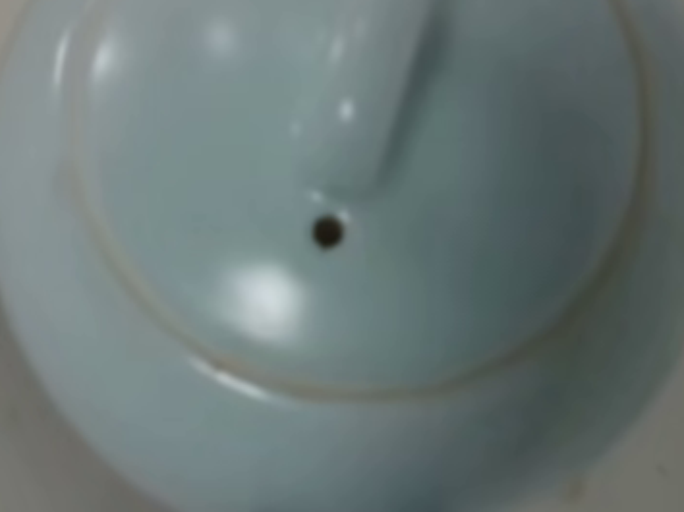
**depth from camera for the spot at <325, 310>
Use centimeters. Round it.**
9 cm.

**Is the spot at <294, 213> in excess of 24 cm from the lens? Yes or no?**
No.

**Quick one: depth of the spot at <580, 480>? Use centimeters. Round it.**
24 cm.

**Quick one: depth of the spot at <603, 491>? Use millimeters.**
232 mm.

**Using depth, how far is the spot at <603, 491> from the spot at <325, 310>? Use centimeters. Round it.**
15 cm.

